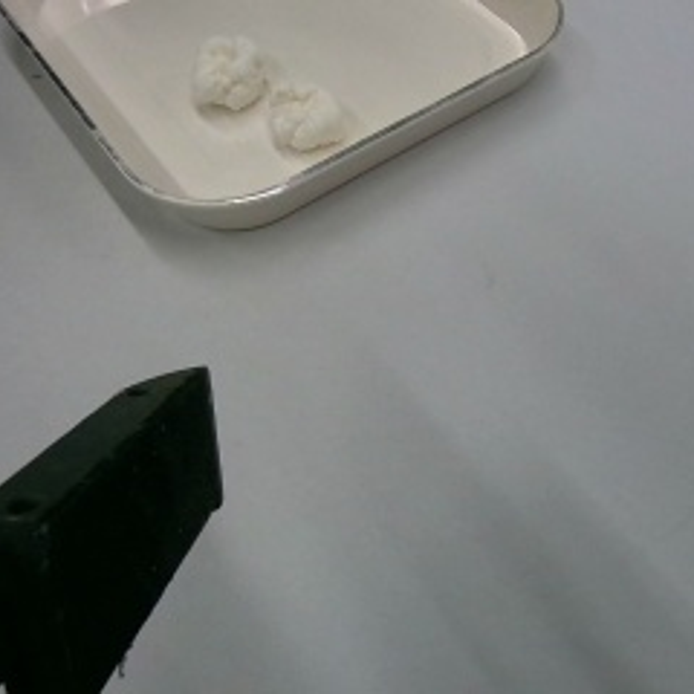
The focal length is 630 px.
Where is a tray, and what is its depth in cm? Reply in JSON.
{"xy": [417, 62], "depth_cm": 21.1}
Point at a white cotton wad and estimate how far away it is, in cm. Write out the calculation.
Position in the image: (229, 79)
Opposite edges: (195, 73), (264, 73)
Apparent size = 264 - 195 = 69 px
Physical size ≈ 2.0 cm
Distance from the camera = focal length × physical size / apparent size = 630 × 2.0 / 69 = 18.3 cm
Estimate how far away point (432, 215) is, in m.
0.182
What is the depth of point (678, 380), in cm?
16.1
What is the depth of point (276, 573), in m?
0.132
